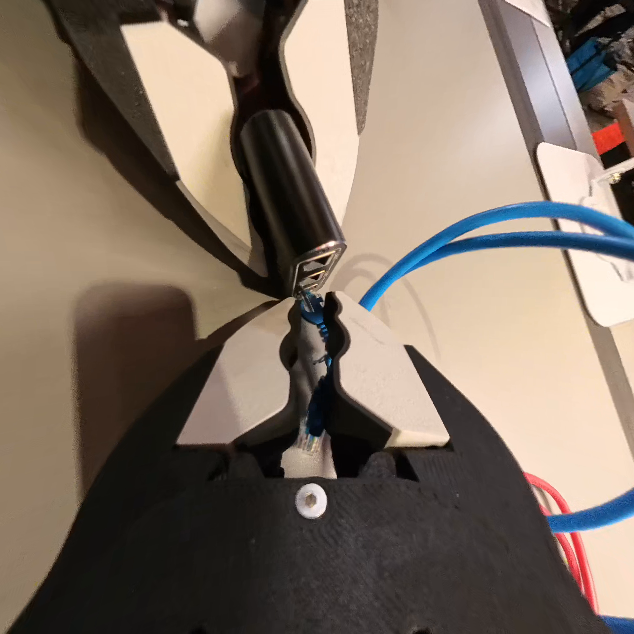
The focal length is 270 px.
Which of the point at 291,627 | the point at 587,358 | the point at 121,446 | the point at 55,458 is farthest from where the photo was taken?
the point at 587,358

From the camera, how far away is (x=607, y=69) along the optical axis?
8.387 ft

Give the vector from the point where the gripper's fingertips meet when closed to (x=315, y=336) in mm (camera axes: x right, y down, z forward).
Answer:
(0, 21, 17)

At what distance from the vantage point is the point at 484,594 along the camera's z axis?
4.0 cm

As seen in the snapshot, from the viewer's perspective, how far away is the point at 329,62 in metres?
0.096

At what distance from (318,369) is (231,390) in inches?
3.35

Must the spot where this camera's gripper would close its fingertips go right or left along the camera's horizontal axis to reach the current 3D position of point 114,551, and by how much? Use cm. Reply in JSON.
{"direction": "left", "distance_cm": 3.2}

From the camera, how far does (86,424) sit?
112 mm

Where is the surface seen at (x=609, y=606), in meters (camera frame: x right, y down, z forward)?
(0.233, 0.231, 0.212)

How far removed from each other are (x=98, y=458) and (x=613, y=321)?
47.2cm

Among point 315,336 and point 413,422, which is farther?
point 315,336

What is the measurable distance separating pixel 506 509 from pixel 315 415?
0.280 feet

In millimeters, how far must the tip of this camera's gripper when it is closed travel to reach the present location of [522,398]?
204

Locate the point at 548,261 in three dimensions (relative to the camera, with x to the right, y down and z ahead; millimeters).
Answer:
(243, -58, 280)

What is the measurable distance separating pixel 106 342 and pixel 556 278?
38.5 cm

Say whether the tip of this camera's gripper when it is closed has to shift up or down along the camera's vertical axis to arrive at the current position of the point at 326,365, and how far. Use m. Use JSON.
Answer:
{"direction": "down", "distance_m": 0.036}

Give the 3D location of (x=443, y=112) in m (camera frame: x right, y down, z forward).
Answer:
(0.124, -0.200, 0.259)

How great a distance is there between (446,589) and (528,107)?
1.598 ft

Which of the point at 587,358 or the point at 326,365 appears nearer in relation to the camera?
the point at 326,365

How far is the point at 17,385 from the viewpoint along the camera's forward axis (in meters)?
0.106

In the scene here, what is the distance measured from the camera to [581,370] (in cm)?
26.4

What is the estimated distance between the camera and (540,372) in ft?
0.781

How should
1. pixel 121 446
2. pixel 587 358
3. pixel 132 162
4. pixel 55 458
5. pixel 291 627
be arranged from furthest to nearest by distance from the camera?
1. pixel 587 358
2. pixel 132 162
3. pixel 55 458
4. pixel 121 446
5. pixel 291 627

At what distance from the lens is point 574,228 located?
0.308 m

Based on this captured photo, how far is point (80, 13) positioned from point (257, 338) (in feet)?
0.341

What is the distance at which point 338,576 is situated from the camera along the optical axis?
0.041 meters

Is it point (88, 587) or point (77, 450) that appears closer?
point (88, 587)
